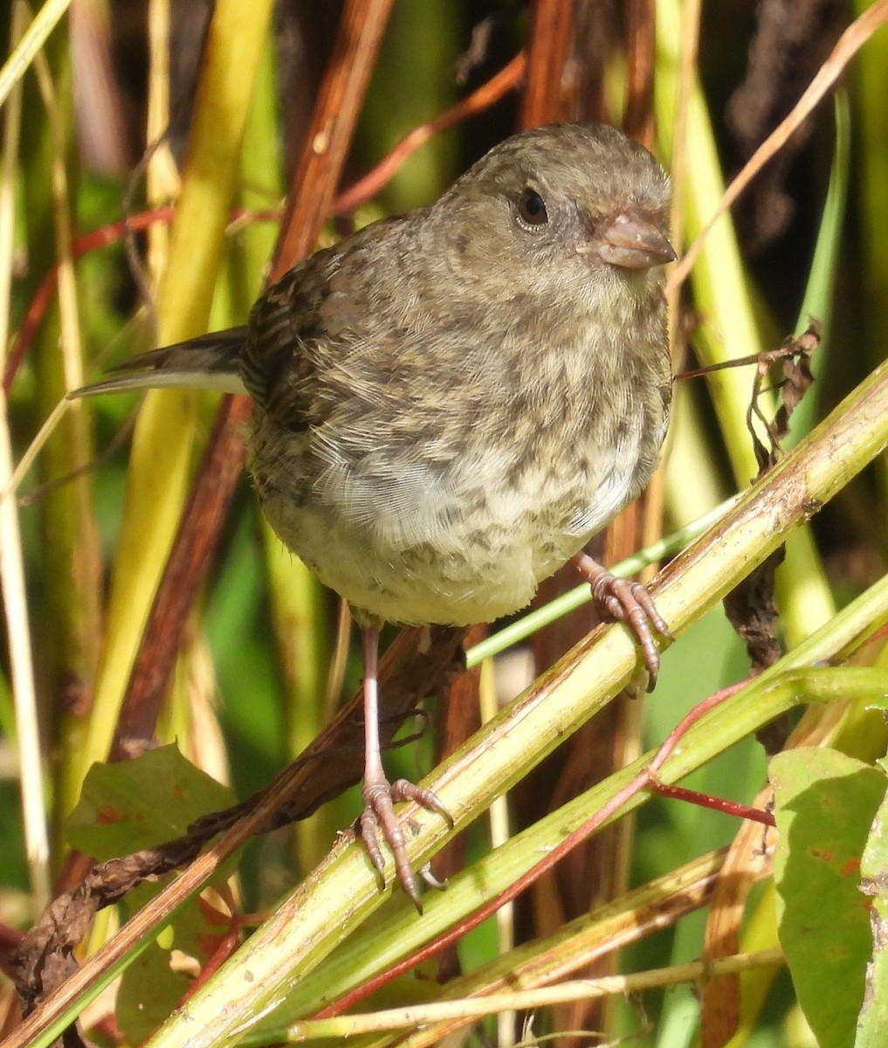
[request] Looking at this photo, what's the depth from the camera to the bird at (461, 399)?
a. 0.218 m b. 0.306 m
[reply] b.
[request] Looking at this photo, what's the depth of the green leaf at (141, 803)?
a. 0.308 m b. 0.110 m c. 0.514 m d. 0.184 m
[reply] a.
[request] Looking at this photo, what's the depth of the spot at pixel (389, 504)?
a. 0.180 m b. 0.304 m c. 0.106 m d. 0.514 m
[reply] b.
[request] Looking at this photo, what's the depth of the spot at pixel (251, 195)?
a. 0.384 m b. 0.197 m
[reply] a.
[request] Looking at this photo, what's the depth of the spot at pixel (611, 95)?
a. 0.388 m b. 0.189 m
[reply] a.
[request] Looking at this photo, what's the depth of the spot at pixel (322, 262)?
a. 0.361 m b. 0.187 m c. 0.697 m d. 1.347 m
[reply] a.
